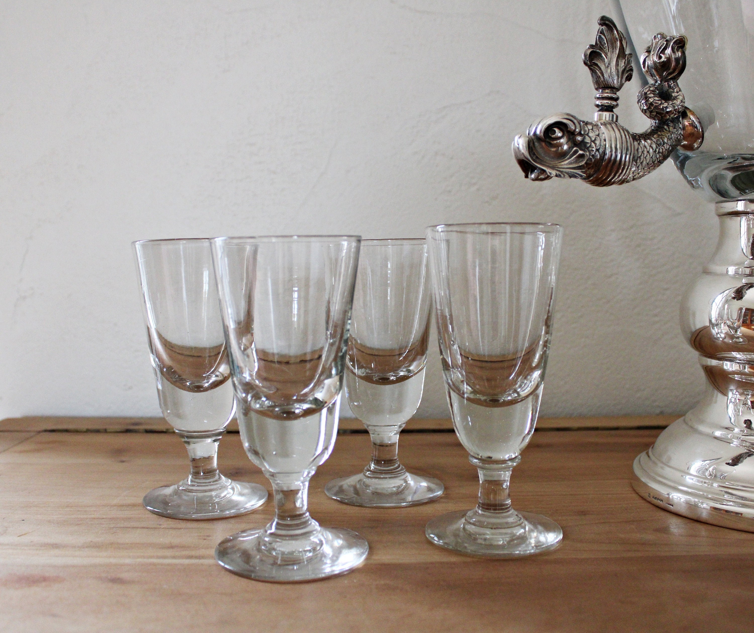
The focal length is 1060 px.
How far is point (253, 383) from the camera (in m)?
0.450
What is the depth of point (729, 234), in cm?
53.0
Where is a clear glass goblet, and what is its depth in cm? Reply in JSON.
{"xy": [288, 390], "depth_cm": 44.6}
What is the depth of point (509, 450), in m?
0.471
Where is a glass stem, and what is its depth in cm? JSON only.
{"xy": [291, 521], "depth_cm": 46.1}
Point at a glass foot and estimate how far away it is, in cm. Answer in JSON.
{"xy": [302, 571], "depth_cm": 43.5}
